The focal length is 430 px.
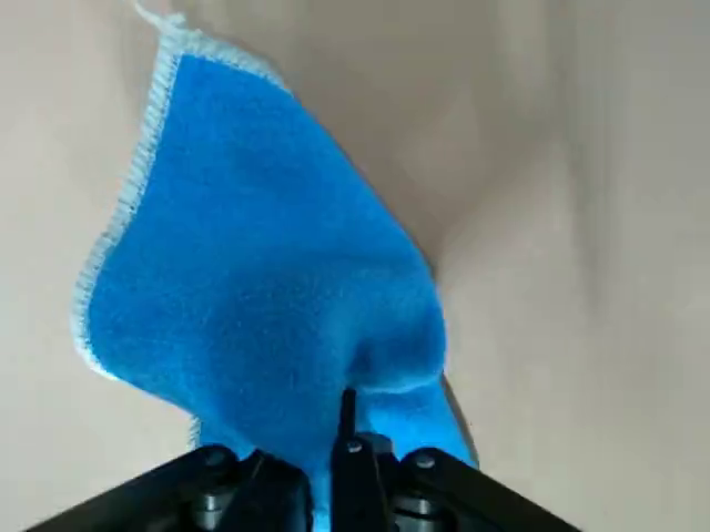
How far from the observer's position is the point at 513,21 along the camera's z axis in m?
0.113

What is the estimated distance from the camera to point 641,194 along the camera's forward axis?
0.452 ft

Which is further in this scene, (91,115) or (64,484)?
(64,484)

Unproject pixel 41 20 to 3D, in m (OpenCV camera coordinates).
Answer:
(-0.087, -0.070, 0.118)

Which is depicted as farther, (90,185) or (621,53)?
(90,185)

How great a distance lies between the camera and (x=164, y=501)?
3.52 inches

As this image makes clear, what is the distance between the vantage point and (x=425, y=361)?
16.3 centimetres

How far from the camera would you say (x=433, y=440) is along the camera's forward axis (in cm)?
18.3

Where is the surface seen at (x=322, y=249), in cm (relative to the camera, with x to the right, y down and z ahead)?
(-1.2, -0.8, 14.6)

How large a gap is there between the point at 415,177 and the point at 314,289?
0.049m

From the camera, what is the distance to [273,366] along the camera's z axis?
0.137 meters

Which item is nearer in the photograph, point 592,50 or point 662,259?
point 592,50

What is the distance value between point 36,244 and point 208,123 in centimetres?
8.3

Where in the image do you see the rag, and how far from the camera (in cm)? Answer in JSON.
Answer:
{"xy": [265, 299], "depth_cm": 14.4}

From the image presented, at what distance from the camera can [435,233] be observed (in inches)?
5.83

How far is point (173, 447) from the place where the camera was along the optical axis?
0.216m

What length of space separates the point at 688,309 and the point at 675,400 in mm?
52

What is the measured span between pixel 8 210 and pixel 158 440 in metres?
0.127
